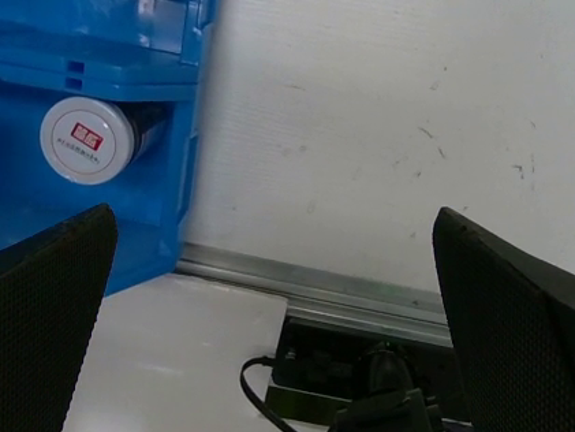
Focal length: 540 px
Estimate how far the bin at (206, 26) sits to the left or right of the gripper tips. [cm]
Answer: 5.9 cm left, more or less.
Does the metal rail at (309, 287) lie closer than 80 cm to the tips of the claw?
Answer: yes
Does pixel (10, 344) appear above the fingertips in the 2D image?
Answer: No.
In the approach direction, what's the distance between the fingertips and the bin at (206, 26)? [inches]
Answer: Estimated 9.3 in.
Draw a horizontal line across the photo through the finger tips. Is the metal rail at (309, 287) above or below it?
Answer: The metal rail at (309, 287) appears below the finger tips in the photo.
